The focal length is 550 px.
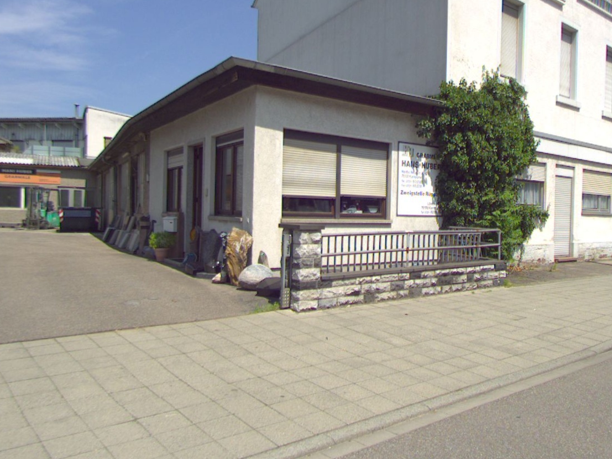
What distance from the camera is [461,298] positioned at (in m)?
8.72

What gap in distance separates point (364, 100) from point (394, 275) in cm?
350

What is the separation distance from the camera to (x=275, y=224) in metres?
9.42

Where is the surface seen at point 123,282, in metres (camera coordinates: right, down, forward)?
(-2.95, 0.83, 9.16)

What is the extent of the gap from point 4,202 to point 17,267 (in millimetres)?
27566

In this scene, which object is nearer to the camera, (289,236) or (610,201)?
(289,236)

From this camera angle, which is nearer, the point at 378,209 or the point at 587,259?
the point at 378,209

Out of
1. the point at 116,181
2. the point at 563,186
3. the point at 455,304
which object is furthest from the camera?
the point at 116,181

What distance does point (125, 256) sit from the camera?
43.8ft

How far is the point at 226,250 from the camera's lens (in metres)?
9.05

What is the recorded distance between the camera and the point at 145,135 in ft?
51.9

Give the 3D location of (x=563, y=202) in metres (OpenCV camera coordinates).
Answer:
(7.47, -0.75, 15.51)

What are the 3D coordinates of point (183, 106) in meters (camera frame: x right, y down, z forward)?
(-2.49, -2.42, 11.33)

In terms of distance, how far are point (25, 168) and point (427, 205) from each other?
27.6 metres

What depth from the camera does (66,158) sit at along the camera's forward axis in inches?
1400

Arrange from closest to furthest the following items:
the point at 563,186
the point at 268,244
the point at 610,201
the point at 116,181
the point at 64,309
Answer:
1. the point at 64,309
2. the point at 268,244
3. the point at 563,186
4. the point at 610,201
5. the point at 116,181

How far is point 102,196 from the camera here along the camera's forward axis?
30233 millimetres

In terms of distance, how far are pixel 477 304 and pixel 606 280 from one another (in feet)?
17.5

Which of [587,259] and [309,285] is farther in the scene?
[587,259]

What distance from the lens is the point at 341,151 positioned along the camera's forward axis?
10.3 m

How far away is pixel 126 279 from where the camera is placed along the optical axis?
9398 millimetres

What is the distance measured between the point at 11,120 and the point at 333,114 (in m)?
38.1

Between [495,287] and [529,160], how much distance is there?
573 centimetres
